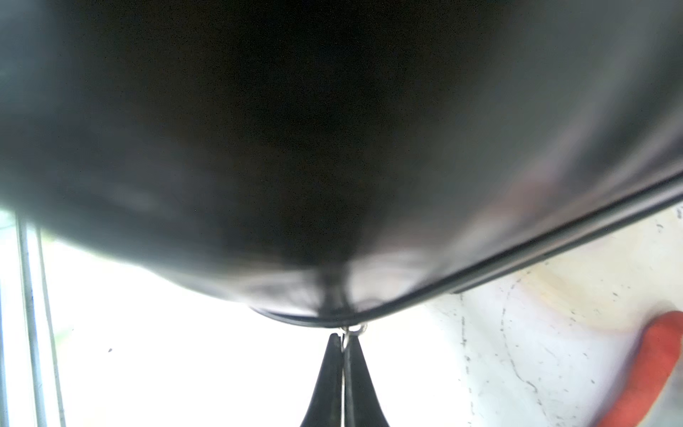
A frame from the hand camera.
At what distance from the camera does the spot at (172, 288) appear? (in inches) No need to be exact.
9 inches
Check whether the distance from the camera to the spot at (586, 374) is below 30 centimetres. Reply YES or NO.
YES
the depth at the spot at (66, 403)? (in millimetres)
199 millimetres
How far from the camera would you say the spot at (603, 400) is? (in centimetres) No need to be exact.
17 centimetres
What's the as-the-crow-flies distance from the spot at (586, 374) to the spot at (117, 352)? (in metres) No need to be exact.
0.37 metres
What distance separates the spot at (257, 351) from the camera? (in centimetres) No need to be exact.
20 centimetres
